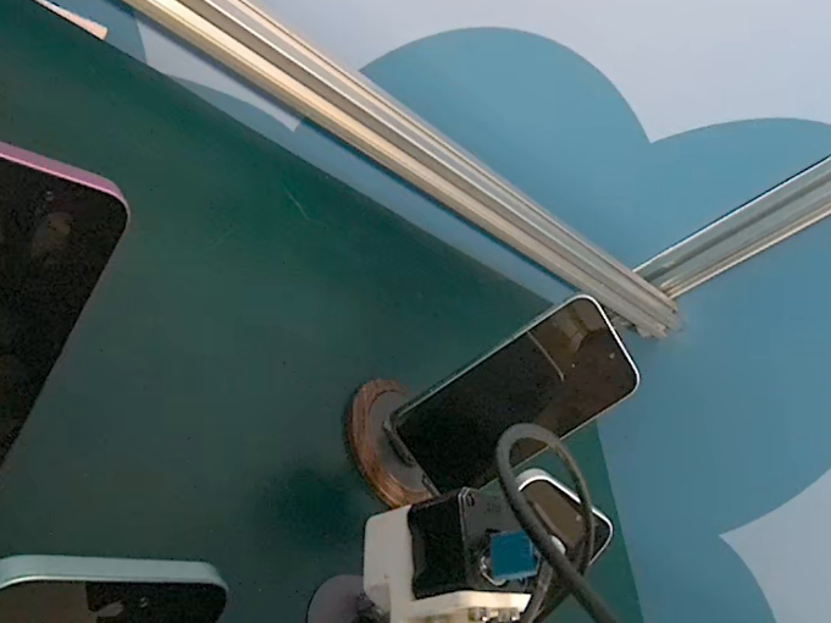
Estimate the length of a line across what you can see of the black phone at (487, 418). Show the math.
Real size ≈ 14.3 cm
Opposite edges: (417, 464), (618, 335)
Size in pixels = √((618 − 417)² + (464 − 335)²) = 239 px
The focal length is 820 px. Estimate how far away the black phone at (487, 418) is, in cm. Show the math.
Depth = focal length × real size ÷ size in pixels = 820 × 14.3 ÷ 239 = 49.1 cm
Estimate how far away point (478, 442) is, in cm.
50.5
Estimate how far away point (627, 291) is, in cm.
78.5
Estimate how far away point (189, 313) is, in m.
0.467
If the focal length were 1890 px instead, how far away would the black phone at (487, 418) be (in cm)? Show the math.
Depth = focal length × real size ÷ size in pixels = 1890 × 14.3 ÷ 239 = 113.1 cm
